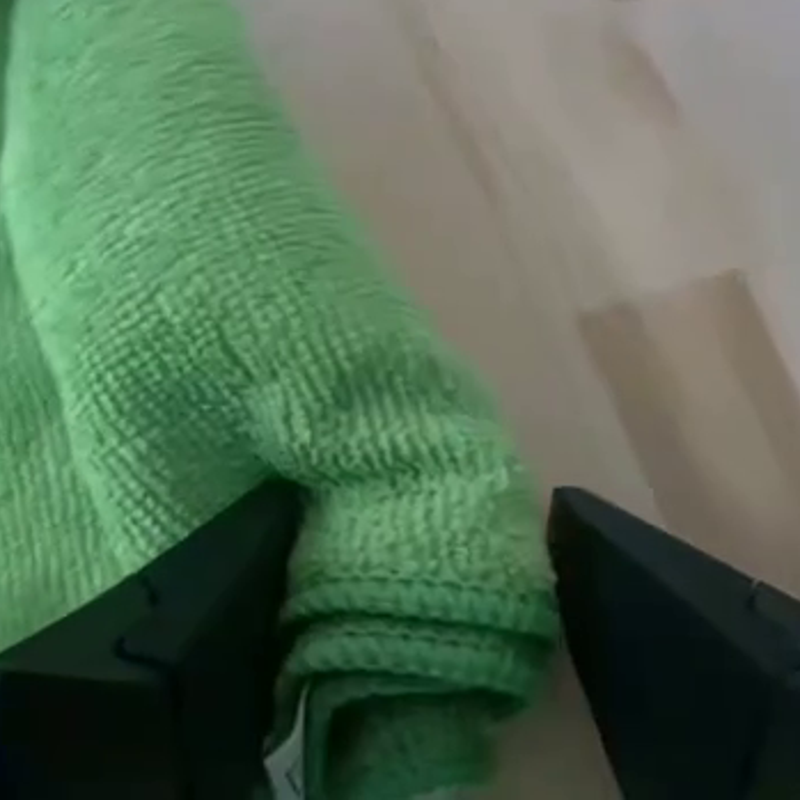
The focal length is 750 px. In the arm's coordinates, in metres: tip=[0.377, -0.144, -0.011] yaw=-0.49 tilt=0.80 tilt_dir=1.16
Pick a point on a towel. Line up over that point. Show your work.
Towel: at (108, 333)
Where the gripper would land: (434, 522)
Error right in the image ≈ -0.044 m
Error up in the image ≈ 0.022 m
Image right, in the arm's axes = (cos(yaw), sin(yaw)) = (cos(-0.49), sin(-0.49)) = (0.882, -0.471)
Image up, in the arm's axes = (-sin(yaw), cos(yaw)) = (0.471, 0.882)
Move = error right · image right + error up · image up = -0.044 · (0.882, -0.471) + 0.022 · (0.471, 0.882) = (-0.028, 0.040) m
Target = tip + move = (0.377, -0.144) + (-0.028, 0.040) = (0.349, -0.104) m
Distance to move = √((-0.028)² + 0.040²) = 0.049 m
Lined up already (within 0.02 m)? 0.049 ≥ 0.02, so no
